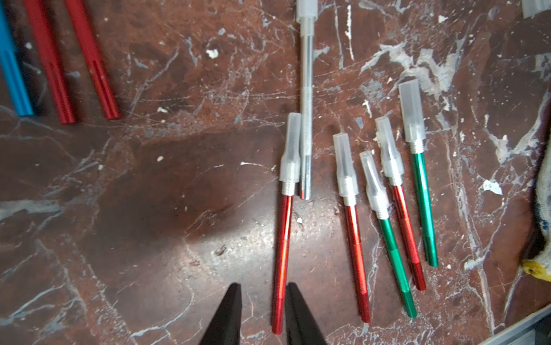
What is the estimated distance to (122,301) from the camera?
12.7 centimetres

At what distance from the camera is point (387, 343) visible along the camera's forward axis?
0.647 feet

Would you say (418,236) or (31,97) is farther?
(418,236)

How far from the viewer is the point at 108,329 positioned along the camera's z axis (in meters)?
0.127

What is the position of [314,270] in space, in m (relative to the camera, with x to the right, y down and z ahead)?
(0.028, 0.068, 0.165)

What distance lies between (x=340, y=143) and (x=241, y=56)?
8.0 cm

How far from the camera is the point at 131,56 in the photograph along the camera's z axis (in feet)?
0.367

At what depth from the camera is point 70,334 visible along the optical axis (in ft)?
0.395

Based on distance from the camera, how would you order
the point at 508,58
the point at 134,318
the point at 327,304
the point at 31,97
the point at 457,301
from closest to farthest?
the point at 31,97
the point at 134,318
the point at 327,304
the point at 508,58
the point at 457,301

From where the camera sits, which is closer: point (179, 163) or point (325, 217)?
point (179, 163)

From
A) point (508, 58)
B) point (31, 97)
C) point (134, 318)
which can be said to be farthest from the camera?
point (508, 58)

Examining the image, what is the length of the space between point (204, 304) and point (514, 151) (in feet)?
0.954

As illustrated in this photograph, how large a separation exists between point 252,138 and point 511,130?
23.6cm

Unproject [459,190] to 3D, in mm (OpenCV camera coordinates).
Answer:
(158, 14, 199)

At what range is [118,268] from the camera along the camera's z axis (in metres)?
0.124

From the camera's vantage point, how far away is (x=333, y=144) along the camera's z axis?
0.156m

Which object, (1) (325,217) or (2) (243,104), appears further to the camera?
(1) (325,217)

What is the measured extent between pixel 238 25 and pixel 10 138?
13.1 centimetres

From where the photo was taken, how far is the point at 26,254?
0.358 feet

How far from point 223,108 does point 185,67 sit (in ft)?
0.095

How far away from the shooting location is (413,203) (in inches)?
7.26

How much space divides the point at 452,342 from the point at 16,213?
352 millimetres

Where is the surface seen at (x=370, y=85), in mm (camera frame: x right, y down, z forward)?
(67, -57, 158)
